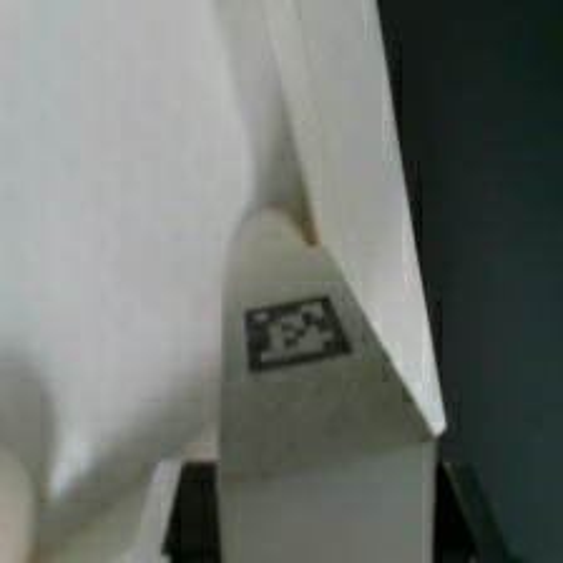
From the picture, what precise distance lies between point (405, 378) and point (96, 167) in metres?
0.108

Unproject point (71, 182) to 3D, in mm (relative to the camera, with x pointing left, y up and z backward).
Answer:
(70, 17, -130)

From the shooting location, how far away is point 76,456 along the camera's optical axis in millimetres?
146

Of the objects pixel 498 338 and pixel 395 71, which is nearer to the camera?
pixel 395 71

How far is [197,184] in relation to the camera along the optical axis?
0.135 meters

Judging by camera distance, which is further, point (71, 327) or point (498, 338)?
point (498, 338)

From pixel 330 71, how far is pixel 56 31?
0.084m

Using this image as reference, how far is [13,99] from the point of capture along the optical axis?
12.4 cm

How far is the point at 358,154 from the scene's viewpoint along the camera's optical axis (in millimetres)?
115

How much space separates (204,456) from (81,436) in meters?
0.045

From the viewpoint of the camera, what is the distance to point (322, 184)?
115mm

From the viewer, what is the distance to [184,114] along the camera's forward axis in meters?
0.131

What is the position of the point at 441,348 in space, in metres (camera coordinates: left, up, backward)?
(-0.063, -0.016, -0.162)

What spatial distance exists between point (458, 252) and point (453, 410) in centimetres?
3.9

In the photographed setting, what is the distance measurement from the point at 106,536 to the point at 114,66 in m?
0.095

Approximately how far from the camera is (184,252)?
139mm

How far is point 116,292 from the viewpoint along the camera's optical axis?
138 mm

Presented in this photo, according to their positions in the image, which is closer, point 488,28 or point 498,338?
point 488,28

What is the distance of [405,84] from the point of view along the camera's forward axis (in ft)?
0.466

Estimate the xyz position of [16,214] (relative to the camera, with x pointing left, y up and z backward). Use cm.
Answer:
(8.8, 1.1, -13.0)
